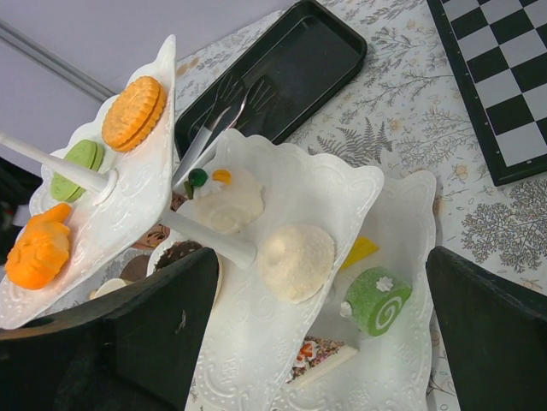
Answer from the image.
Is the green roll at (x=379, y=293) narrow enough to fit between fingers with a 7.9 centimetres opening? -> yes
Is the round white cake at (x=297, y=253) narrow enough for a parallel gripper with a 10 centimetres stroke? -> yes
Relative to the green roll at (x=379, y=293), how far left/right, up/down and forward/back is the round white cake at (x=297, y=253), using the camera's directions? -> left 6.6 centimetres, up 4.5 centimetres, back 8.3 centimetres
